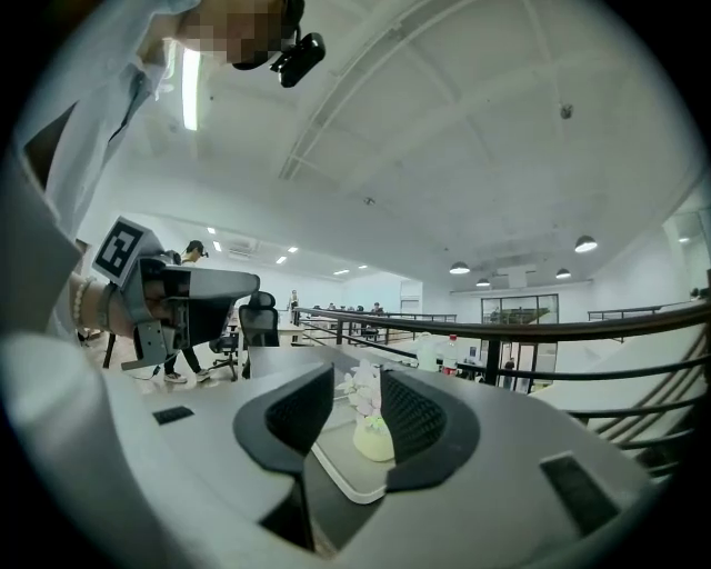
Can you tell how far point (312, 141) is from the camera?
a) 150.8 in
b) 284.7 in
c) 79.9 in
c)
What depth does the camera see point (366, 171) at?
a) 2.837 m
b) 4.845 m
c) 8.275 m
a)
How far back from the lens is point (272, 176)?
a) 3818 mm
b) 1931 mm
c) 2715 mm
c)
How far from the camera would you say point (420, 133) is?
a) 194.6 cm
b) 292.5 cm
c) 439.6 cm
a)
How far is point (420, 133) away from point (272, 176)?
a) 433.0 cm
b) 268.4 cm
b)
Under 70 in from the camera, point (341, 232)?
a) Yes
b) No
b)
